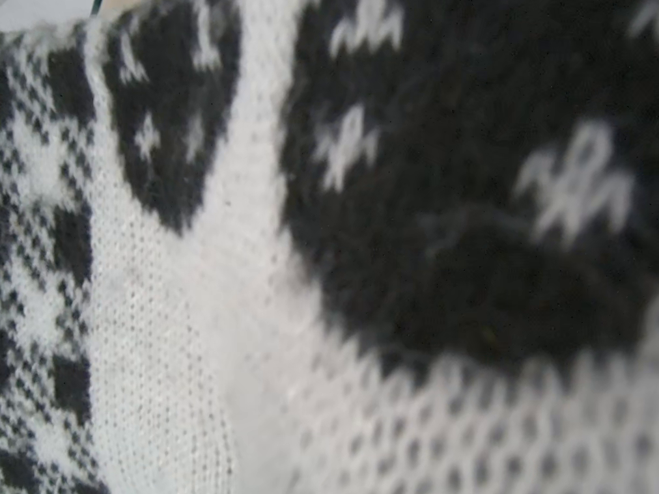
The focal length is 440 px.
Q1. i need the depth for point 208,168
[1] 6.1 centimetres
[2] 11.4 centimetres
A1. 2

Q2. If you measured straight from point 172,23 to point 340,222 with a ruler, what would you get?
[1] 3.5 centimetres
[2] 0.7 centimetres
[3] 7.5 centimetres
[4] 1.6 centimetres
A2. 3

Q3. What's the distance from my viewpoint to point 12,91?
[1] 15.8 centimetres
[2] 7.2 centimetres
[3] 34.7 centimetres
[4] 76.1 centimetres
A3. 1

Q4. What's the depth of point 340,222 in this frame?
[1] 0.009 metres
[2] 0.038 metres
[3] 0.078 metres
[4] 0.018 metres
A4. 3

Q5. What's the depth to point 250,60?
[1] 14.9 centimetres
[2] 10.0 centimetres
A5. 2

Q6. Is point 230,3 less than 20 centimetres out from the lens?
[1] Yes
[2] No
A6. 1

